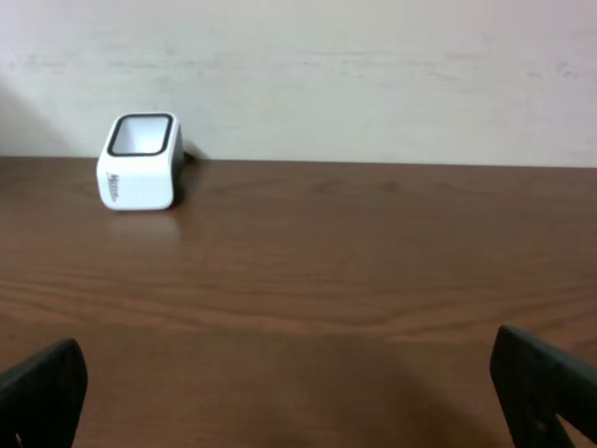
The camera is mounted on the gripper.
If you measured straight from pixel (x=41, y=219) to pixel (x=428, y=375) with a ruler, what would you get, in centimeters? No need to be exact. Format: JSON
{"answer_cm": 44}
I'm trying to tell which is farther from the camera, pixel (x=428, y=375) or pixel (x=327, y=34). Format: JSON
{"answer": "pixel (x=327, y=34)"}
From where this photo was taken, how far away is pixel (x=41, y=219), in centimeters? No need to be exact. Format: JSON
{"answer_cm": 46}
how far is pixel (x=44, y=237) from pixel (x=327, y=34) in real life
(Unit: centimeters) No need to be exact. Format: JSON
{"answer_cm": 41}
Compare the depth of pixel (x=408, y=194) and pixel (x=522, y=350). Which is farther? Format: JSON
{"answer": "pixel (x=408, y=194)"}
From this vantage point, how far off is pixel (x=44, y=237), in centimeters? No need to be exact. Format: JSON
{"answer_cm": 43}
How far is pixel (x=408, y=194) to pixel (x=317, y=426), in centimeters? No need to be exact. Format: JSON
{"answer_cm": 33}
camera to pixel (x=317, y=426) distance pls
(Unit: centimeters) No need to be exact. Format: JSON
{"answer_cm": 25}
